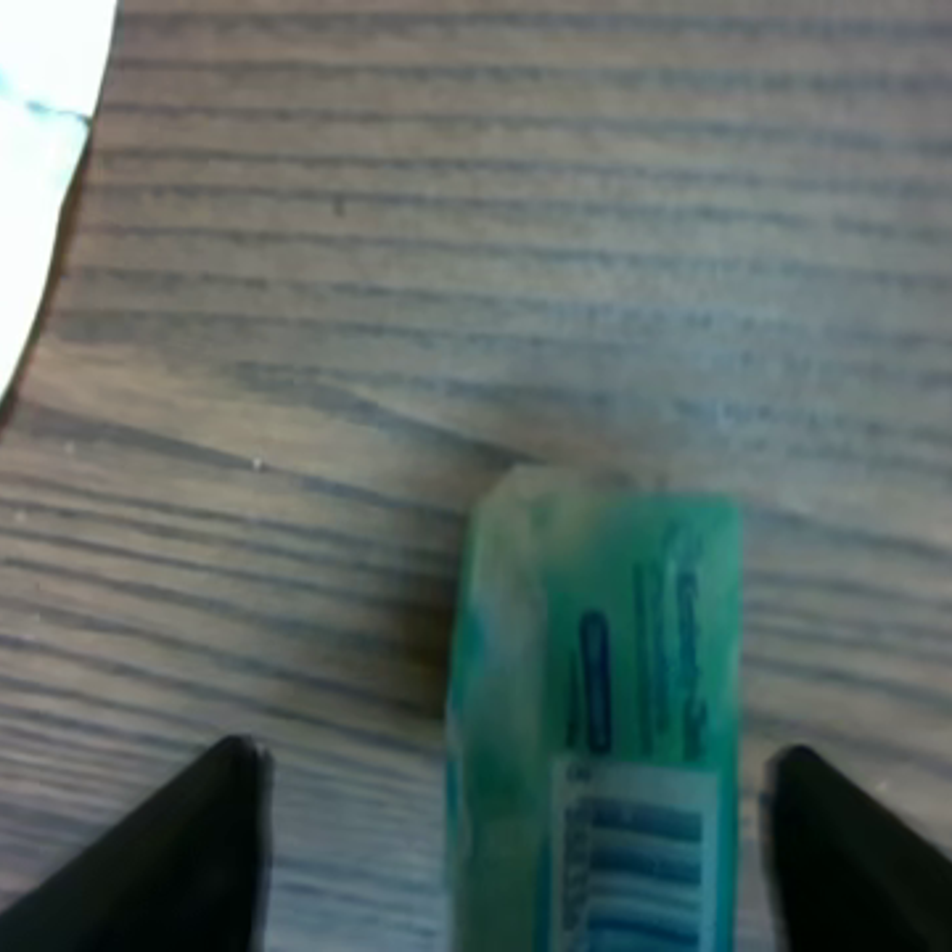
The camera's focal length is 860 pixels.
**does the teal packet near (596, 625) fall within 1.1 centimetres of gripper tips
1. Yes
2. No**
2

